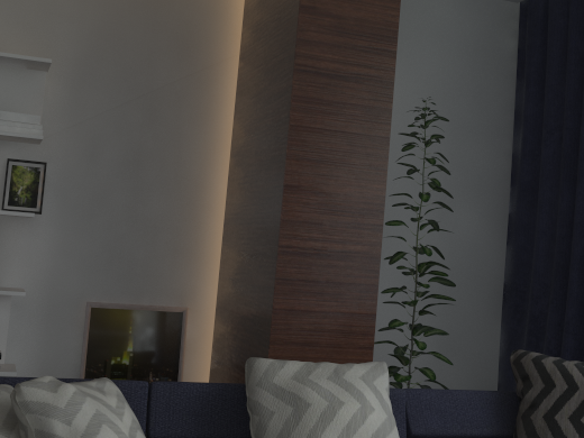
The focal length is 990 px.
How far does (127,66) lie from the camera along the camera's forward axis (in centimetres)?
508

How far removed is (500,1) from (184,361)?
8.68 feet

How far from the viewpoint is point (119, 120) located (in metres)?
5.07

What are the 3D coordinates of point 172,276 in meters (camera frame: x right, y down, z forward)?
(-0.60, 0.29, 5.14)

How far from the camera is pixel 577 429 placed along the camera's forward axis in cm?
312

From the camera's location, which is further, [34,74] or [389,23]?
[34,74]

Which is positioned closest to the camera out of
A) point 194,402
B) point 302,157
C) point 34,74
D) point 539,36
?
point 194,402

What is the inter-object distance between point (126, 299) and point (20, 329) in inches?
20.1

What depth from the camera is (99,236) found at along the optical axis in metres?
5.04

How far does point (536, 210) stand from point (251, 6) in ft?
6.17

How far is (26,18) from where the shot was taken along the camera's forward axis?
16.2 feet

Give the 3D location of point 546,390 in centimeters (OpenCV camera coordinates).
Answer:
(84, 56, 324)

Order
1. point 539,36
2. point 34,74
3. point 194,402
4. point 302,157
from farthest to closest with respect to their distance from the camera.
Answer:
point 539,36, point 34,74, point 302,157, point 194,402

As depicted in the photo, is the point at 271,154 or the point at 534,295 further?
the point at 534,295

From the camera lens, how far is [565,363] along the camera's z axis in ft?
10.8

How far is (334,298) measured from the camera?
416 centimetres

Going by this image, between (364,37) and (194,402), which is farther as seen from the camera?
(364,37)

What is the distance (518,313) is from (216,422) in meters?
2.78

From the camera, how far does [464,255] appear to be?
5475mm

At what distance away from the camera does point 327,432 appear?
285 centimetres

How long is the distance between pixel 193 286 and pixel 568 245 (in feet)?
6.32

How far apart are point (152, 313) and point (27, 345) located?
60cm

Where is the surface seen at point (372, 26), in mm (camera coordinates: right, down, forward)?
(344, -828, 4215)
